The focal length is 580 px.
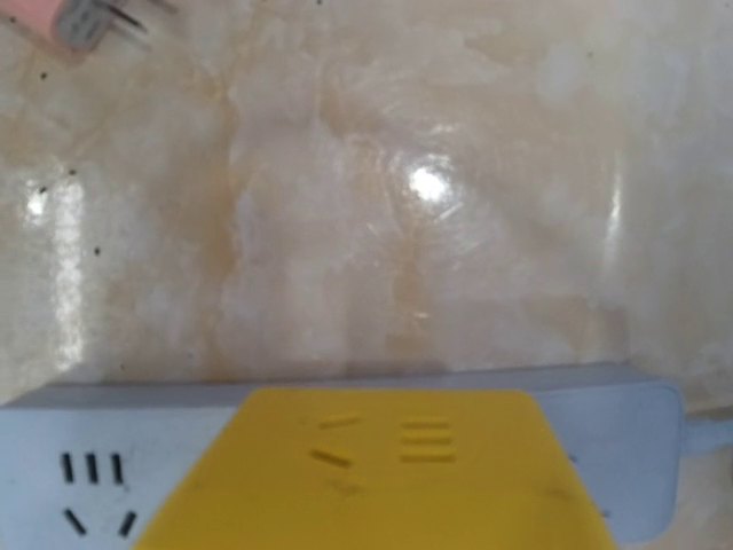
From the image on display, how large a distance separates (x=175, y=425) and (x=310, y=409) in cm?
3.8

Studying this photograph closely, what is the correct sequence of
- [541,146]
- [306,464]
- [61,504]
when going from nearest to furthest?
[306,464]
[61,504]
[541,146]

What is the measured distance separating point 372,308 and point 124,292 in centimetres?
6.2

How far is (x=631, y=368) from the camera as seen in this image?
0.462 feet

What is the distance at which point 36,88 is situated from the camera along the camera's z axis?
13.4 cm

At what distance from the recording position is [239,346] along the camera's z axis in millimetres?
143

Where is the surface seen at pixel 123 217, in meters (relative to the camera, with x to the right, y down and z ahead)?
(-0.059, -0.014, 0.139)

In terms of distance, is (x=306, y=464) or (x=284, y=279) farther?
(x=284, y=279)

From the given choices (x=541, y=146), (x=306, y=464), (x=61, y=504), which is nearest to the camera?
(x=306, y=464)

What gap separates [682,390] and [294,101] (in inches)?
5.03

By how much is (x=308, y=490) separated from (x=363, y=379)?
0.242ft

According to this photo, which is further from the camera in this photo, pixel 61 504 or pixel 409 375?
pixel 409 375

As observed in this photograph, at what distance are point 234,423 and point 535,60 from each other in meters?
0.11

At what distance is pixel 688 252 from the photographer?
143mm

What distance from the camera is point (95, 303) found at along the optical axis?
141 millimetres

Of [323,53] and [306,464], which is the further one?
[323,53]

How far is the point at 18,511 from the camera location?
0.12 meters

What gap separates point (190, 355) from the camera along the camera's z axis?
0.469ft

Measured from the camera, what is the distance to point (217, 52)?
135mm

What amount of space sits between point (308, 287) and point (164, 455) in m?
0.05

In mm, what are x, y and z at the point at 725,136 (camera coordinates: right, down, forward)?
(98, -37, 140)

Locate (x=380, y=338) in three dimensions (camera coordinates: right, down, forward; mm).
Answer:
(5, 16, 144)

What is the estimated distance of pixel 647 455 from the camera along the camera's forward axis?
0.412 ft
